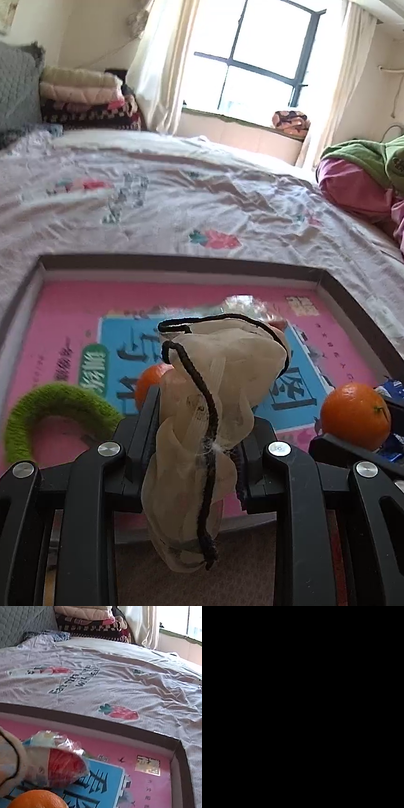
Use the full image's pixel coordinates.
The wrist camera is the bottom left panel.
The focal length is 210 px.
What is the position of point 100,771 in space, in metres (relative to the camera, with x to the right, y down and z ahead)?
(0.001, 0.072, 0.227)

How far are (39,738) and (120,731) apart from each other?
0.133 meters

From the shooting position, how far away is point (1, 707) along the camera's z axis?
0.311 metres

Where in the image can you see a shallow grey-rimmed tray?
(185, 778)

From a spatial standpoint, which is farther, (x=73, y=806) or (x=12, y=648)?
(x=12, y=648)

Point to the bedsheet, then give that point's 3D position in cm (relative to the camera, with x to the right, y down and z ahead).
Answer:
(108, 680), at (2.3, -7.1, 55.5)

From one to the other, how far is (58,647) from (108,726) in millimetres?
730

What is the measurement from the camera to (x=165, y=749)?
0.890 feet

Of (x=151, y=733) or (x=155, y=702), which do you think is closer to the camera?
(x=151, y=733)

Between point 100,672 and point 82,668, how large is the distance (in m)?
0.060

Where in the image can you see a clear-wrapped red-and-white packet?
(61, 761)

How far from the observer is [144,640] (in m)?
2.414

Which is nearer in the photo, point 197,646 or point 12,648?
point 12,648

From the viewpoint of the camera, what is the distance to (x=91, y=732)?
29.0cm

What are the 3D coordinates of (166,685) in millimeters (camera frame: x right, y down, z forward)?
(195, -71, 592)

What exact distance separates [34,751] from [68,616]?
6.079ft

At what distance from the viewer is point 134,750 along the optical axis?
10.79 inches

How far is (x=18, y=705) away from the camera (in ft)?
1.008

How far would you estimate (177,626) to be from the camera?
3.048m

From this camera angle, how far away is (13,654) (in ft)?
2.438
